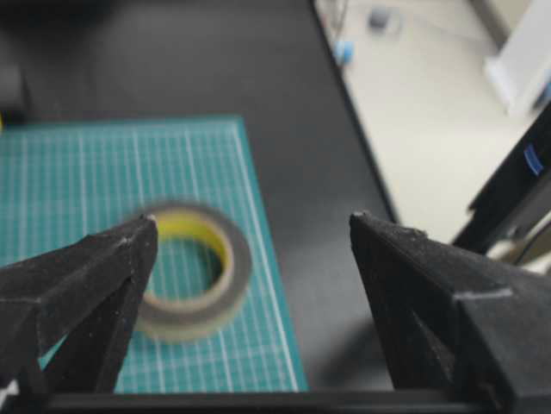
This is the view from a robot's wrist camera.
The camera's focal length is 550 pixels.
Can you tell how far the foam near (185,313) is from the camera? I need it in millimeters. The z-distance from the camera to the foam near (185,313) is 415 mm.
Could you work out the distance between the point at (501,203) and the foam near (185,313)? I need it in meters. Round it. Between the point at (501,203) and the foam near (185,313), the distance is 0.24 m.
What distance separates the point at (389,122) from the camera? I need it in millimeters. Along the camera's viewing axis, the point at (389,122) is 1723 mm out.
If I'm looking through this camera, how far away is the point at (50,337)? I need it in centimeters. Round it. In this image, the depth of the point at (50,337) is roughly 9 cm.
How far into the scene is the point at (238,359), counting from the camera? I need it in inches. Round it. From the viewpoint of this photo, the point at (238,359) is 17 in away.
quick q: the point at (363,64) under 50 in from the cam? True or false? false
